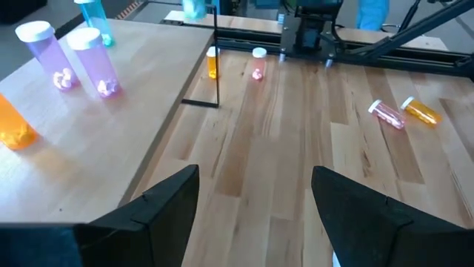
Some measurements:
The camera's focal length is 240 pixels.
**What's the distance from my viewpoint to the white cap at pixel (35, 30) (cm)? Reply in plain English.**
In this image, the depth of the white cap at pixel (35, 30) is roughly 20.7 cm.

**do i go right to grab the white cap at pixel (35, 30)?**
No

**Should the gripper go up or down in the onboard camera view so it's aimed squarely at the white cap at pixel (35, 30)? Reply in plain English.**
As shown by the wrist cam, the gripper reaches the white cap at pixel (35, 30) in aim by moving up.

